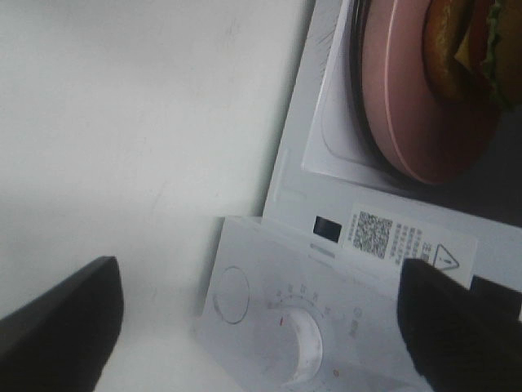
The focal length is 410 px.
> If a wiper moved leftward across the whole photo, which would it pass later, the round button at 232,293 or the burger?
[A] the round button
[B] the burger
[A]
> If I add a logo on one half, which half keeps it off the burger, left or right?
[A] left
[B] right
[A]
> Does a band rising from the image's bottom edge touch the burger before it touches the round button at 232,293?
[A] no
[B] yes
[A]
